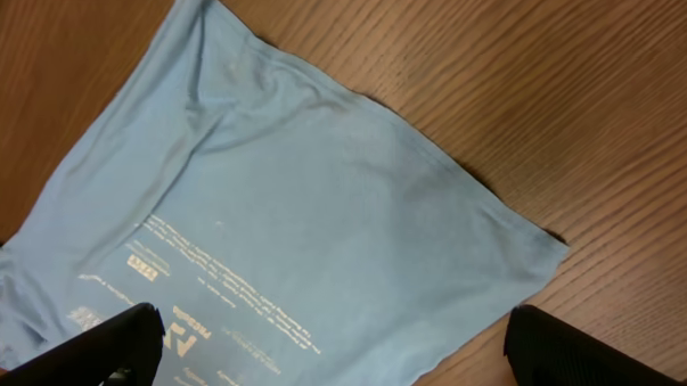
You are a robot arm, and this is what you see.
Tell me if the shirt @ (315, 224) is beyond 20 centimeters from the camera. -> yes
